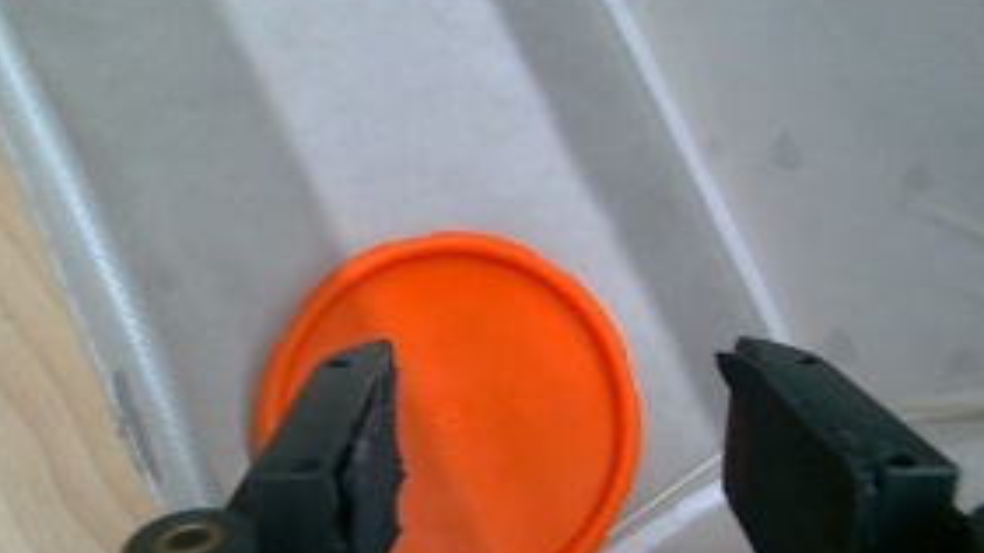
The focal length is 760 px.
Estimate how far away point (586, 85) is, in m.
0.372
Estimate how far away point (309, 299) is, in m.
0.308
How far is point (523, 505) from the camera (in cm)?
31.7
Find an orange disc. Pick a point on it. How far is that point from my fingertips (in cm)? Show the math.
Where the fingertips would meet: pixel (559, 387), depth ≈ 11.2 cm
Orange disc: pixel (520, 407), depth ≈ 32.5 cm
Forward = object depth - fingertip depth = 32.5 - 11.2 = 21.3 cm
Right of the fingertips ≈ 0.0 cm
Down from the fingertips ≈ 2.1 cm
Total distance = √(forward² + right² + down²) = √(21.3² + 0.0² + 2.1²) = 21.4 cm
